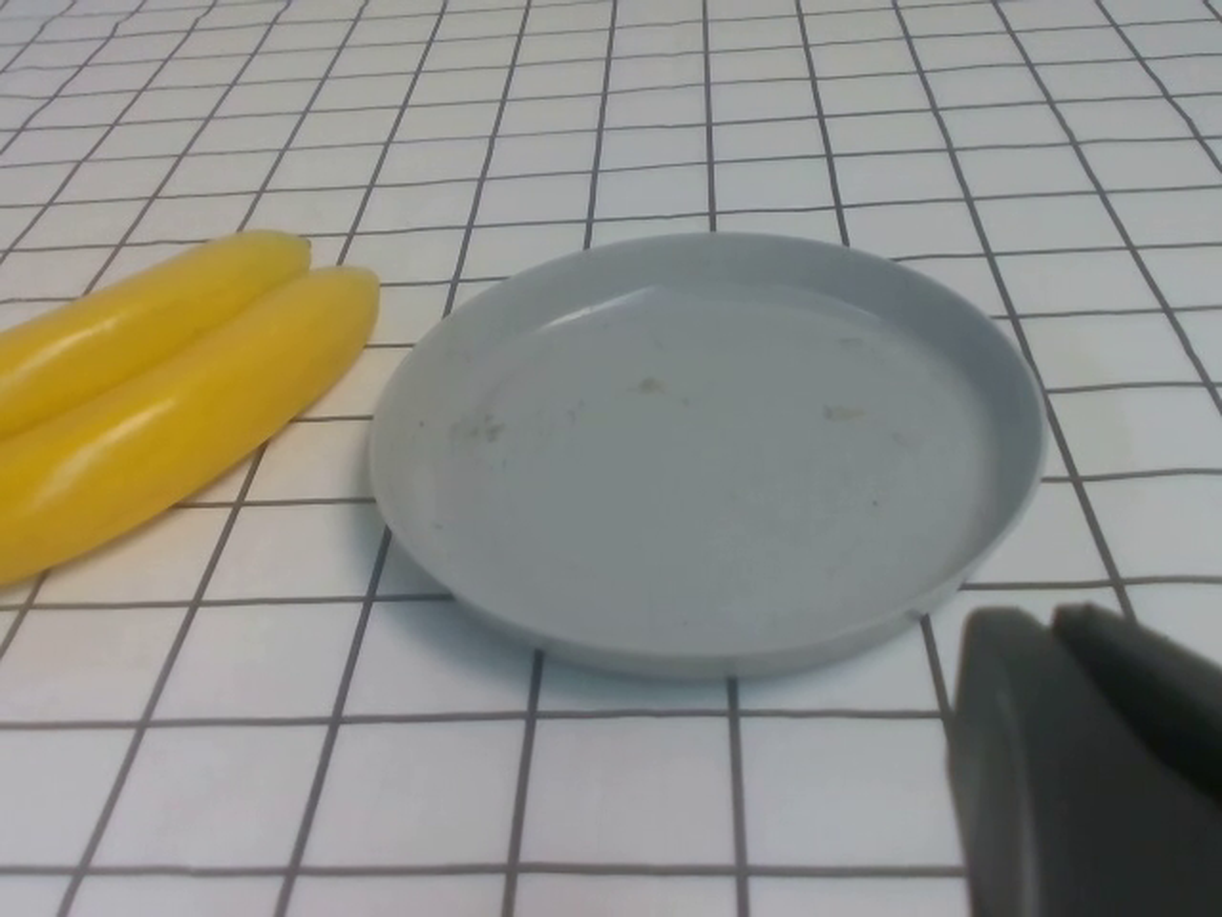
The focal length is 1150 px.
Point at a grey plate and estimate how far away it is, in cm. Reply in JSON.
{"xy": [722, 453], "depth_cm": 34.9}
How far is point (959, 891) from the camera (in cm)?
24.1
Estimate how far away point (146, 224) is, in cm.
50.0
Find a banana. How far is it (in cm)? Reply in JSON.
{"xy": [134, 449], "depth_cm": 33.0}
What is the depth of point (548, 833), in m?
0.261
